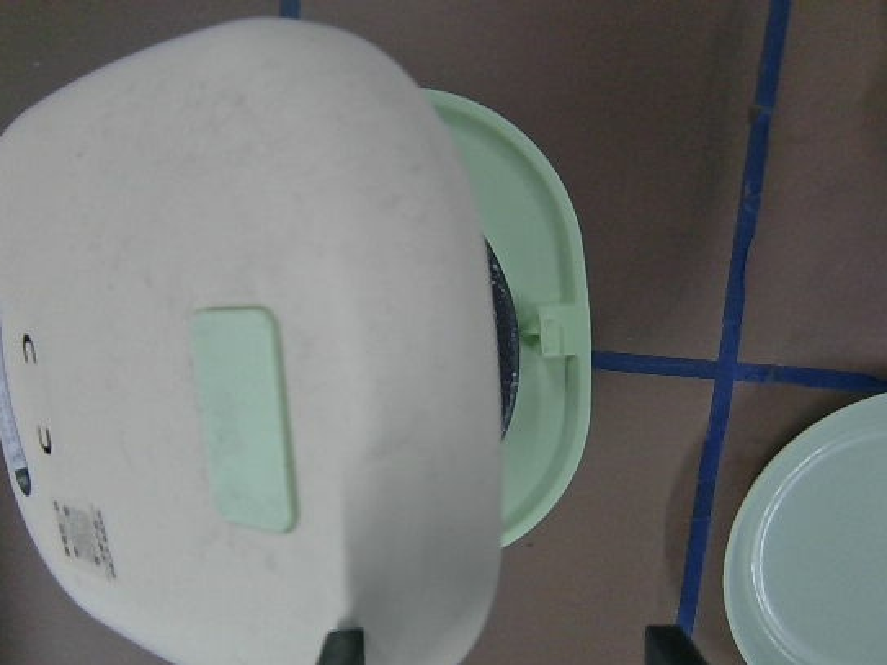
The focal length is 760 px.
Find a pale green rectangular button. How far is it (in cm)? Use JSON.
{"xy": [236, 343], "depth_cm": 15.1}
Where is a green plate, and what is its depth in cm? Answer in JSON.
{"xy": [845, 567], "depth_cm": 41.4}
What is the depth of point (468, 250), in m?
0.149
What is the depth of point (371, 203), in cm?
13.7
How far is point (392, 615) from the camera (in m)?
0.150
